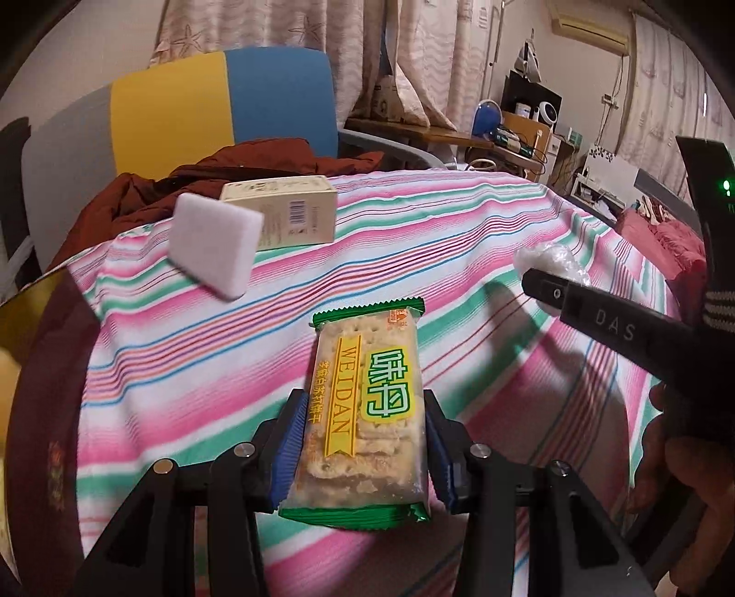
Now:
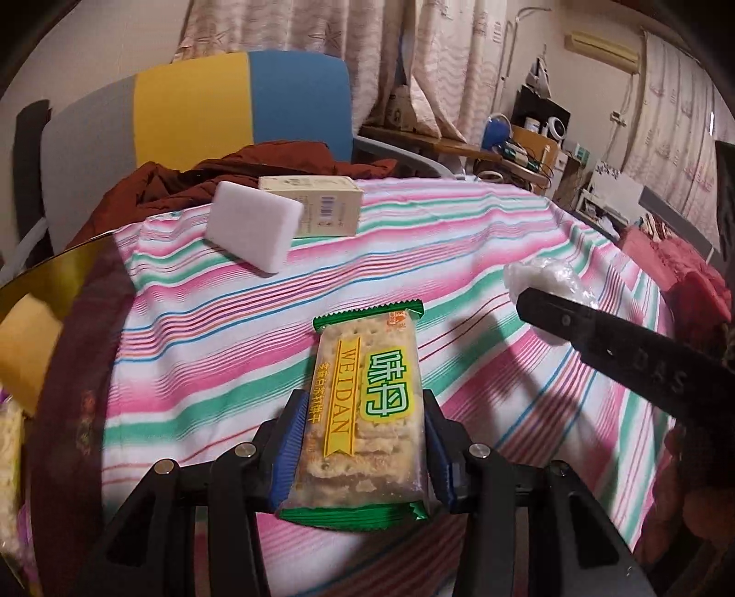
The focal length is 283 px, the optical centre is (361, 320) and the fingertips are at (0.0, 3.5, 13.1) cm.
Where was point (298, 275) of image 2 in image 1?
[265, 296]
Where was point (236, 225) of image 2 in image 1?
[194, 244]
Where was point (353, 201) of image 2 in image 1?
[328, 203]
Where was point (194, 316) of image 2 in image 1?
[152, 351]
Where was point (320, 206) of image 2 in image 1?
[289, 213]
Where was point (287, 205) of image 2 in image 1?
[245, 217]
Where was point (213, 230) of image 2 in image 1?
[174, 249]
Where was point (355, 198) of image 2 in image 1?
[329, 199]
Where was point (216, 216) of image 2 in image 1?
[176, 234]
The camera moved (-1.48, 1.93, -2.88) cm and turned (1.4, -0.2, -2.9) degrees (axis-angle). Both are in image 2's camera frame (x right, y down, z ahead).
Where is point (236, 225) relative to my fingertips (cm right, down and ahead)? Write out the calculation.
Match in image 1: (194, 244)
Lens distortion: too large to triangulate
Depth ~ 20.5 cm
Right of the camera ~ -10.2 cm
Down from the camera ~ -7.8 cm
From the fingertips = (right, down, depth) - fingertips = (-10.2, -7.8, 20.5) - (0.0, 3.5, 13.1) = (-10.2, -11.3, 7.4) cm
Between the fingers? no
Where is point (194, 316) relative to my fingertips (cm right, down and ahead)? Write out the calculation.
Match in image 1: (152, 351)
Lens distortion: too large to triangulate
Depth ~ 16.8 cm
Right of the camera ~ -11.3 cm
Down from the camera ~ -0.3 cm
From the fingertips = (right, down, depth) - fingertips = (-11.3, -0.3, 16.8) - (0.0, 3.5, 13.1) = (-11.3, -3.8, 3.7) cm
Between the fingers? no
